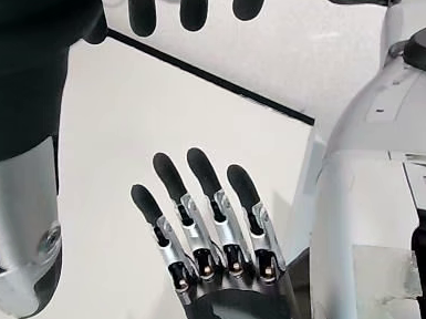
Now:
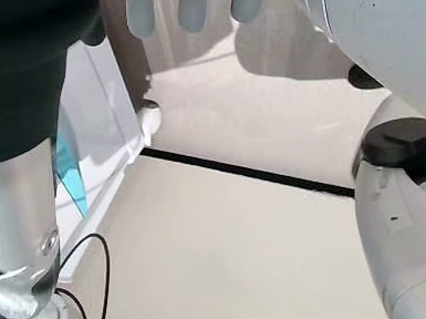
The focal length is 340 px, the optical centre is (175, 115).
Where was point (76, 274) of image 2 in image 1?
out of view
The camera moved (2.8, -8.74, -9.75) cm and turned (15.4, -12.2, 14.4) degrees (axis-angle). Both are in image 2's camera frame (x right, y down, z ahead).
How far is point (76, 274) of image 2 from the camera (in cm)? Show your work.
In image 1: out of view, so can't triangulate
Depth by eye ≈ 88.8 cm
